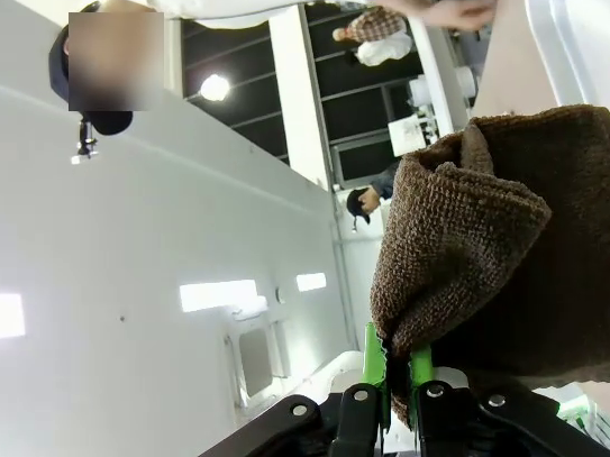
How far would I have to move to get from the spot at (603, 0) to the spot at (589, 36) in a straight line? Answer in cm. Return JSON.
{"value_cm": 5}
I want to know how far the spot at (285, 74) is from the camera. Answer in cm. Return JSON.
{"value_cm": 564}
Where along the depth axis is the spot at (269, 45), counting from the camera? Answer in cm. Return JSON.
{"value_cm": 564}
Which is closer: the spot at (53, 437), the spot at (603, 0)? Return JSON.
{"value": "spot at (603, 0)"}
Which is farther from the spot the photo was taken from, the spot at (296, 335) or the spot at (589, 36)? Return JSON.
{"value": "spot at (296, 335)"}
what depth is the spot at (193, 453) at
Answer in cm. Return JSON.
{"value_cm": 221}
